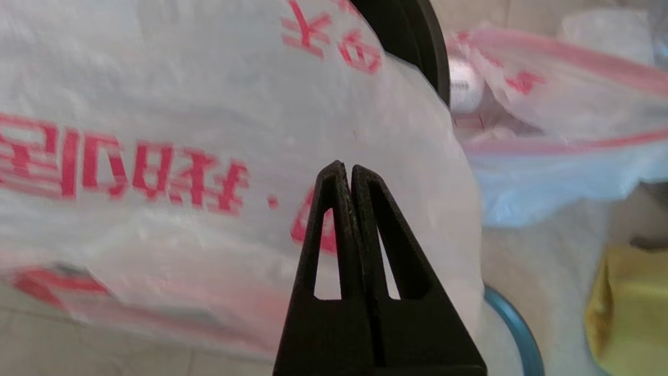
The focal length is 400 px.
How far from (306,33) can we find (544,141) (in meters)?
0.252

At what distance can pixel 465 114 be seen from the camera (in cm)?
47.7

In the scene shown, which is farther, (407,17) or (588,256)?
(588,256)

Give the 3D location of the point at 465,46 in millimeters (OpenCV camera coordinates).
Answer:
(149, -162, 459)

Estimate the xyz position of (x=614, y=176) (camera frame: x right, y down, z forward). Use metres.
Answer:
(0.222, -0.009, 0.321)

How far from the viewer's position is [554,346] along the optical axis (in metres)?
0.493

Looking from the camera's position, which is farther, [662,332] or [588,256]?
[588,256]

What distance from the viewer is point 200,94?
16.6 cm

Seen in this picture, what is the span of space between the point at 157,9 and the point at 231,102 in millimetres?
48

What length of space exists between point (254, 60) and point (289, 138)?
0.122ft

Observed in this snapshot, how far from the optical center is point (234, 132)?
0.557 feet

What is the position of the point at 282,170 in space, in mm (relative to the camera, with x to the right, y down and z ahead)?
(-23, -8, 173)

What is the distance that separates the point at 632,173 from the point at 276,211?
29.4 centimetres

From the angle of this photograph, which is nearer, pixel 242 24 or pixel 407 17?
pixel 242 24

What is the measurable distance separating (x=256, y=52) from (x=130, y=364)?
38.4cm

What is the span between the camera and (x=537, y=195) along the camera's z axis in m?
0.412

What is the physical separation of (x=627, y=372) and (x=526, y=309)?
11.6 cm

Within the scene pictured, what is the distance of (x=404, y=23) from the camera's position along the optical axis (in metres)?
0.255

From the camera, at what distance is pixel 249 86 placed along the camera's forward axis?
0.561 ft

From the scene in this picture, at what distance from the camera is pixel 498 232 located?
508 mm

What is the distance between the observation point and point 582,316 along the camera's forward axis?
506mm

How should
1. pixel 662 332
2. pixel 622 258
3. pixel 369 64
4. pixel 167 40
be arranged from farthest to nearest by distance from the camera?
pixel 622 258 > pixel 662 332 > pixel 369 64 > pixel 167 40

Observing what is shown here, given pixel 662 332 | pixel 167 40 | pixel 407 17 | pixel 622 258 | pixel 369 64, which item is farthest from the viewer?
pixel 622 258
